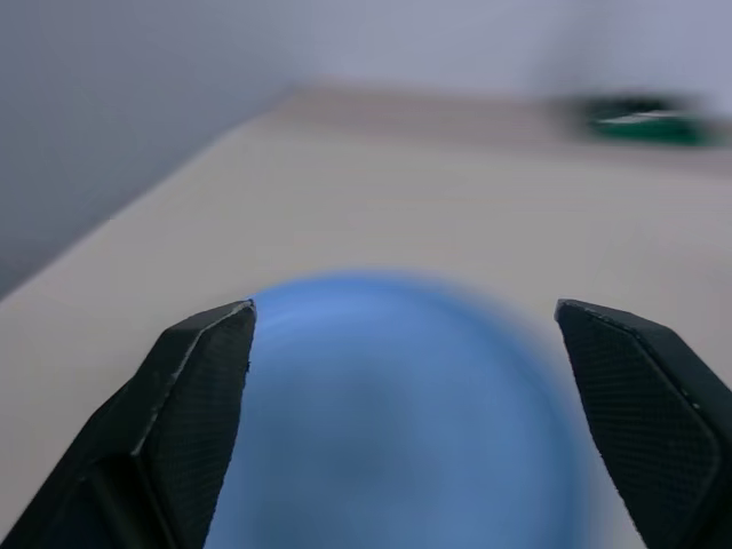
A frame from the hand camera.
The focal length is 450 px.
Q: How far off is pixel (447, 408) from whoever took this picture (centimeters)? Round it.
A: 20 centimeters
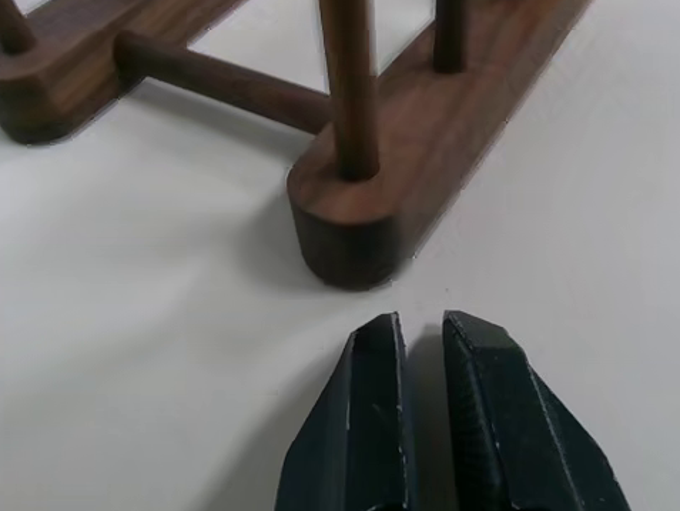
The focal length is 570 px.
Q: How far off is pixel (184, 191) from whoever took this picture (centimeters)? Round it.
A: 13 centimeters
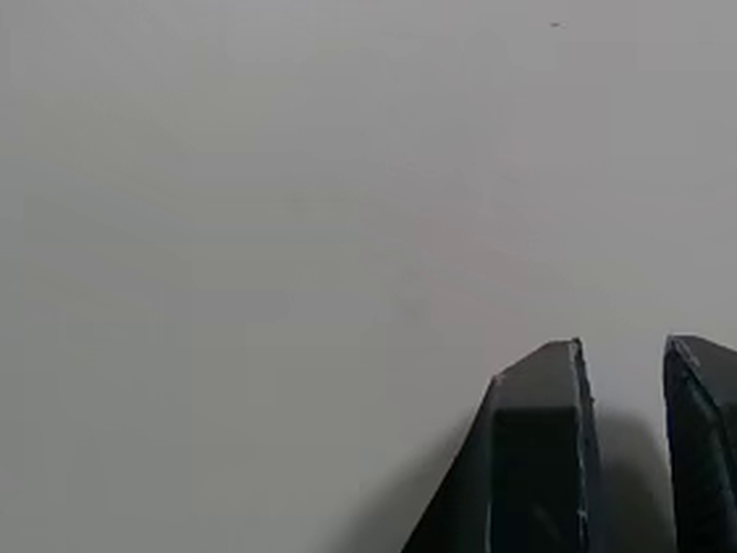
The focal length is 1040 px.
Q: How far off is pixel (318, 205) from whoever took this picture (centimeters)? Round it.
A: 13 centimeters
